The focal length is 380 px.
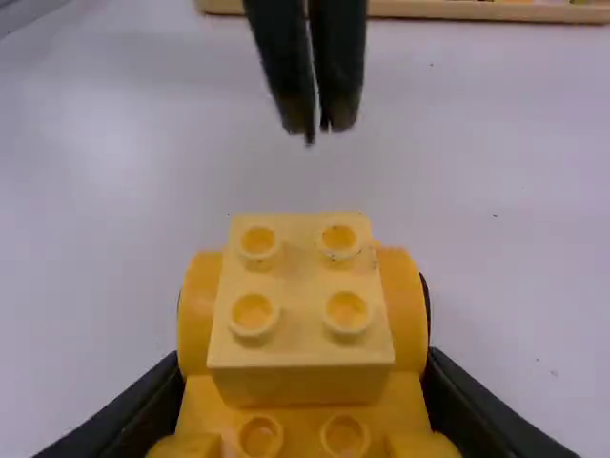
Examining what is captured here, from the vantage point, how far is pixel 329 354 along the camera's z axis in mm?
66

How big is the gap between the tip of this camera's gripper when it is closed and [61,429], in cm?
6.6

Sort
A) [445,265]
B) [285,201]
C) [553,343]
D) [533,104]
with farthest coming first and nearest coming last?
1. [533,104]
2. [285,201]
3. [445,265]
4. [553,343]

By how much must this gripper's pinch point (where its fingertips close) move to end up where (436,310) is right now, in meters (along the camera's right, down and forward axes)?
(0.041, -0.010, 0.026)

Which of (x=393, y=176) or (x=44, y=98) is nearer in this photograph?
(x=393, y=176)

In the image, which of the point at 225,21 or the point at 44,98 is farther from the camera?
the point at 225,21

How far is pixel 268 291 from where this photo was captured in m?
0.070

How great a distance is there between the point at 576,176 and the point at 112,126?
9.10 inches

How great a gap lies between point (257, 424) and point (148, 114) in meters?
0.187

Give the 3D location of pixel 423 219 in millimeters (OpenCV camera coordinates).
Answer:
(47, -5, 150)

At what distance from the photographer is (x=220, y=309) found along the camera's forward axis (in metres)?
0.071

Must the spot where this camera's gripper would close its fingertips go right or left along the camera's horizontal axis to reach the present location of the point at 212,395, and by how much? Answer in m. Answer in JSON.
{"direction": "left", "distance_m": 0.020}

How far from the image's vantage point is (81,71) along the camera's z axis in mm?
247

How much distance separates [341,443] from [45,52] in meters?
0.326

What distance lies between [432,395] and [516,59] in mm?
271

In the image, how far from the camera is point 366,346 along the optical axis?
0.219 ft

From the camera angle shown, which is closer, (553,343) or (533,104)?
(553,343)

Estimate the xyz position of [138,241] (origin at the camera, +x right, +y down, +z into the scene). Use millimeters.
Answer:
(-63, 3, 141)

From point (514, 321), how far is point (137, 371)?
0.116 meters

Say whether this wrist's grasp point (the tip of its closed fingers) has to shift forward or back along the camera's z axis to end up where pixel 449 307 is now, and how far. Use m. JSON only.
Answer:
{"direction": "forward", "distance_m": 0.026}

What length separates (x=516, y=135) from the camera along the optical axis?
0.194 meters

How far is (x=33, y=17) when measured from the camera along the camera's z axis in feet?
1.019

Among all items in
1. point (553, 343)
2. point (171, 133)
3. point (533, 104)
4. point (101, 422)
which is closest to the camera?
point (101, 422)

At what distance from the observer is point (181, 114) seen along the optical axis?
20.8cm

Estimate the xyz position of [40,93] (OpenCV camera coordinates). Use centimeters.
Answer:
(-16.1, -8.4, 22.4)

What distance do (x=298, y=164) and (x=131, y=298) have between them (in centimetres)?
9.3

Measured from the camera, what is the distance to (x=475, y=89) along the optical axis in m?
0.230
